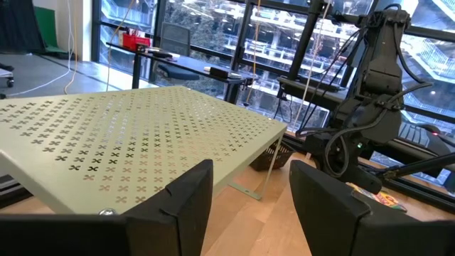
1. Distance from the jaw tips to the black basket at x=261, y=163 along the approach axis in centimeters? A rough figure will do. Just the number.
38
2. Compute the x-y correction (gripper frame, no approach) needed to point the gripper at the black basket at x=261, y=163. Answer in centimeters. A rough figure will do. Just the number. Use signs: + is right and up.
[6, -20]
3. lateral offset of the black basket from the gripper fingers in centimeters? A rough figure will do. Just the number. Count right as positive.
6
